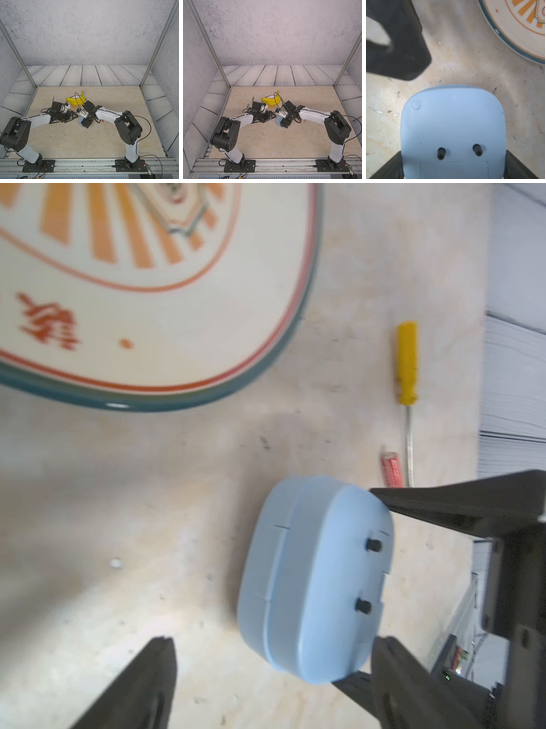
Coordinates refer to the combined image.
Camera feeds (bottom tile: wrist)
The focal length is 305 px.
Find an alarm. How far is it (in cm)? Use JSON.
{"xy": [314, 575], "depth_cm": 12.7}
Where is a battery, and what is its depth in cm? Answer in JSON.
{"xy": [391, 468], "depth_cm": 26.7}
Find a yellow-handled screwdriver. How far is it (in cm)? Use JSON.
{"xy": [407, 363], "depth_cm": 27.0}
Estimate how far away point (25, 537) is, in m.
0.09
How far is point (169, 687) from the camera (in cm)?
8.9
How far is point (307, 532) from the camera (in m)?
0.13
